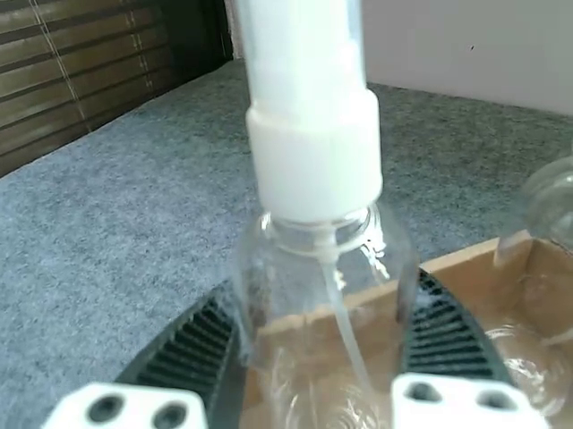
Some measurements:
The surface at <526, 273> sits 17.0 cm from the camera.
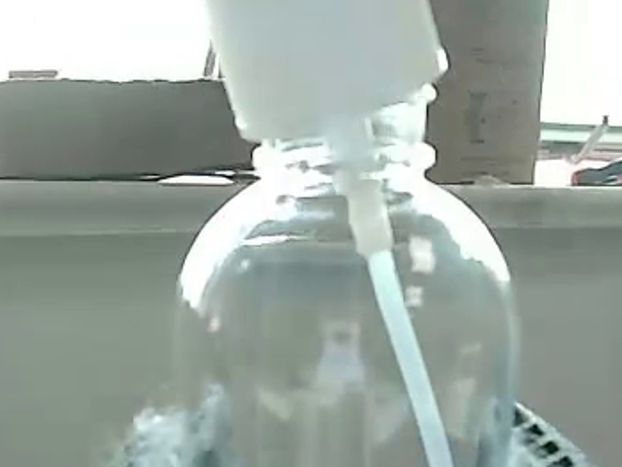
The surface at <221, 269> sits 10.2 cm from the camera.
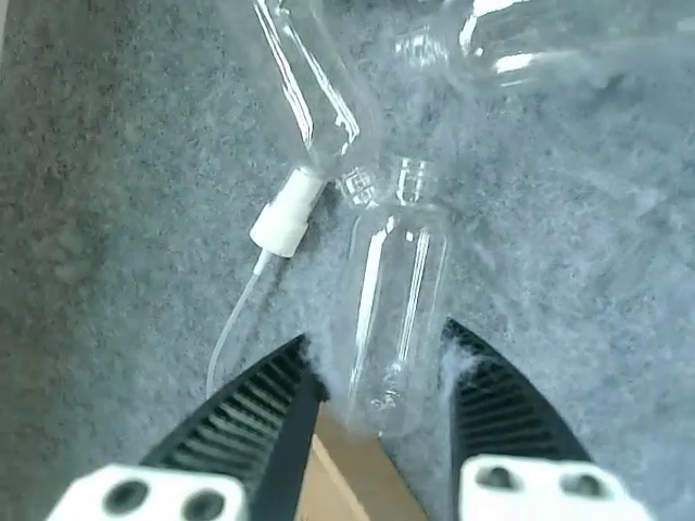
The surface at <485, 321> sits 21.0 cm from the camera.
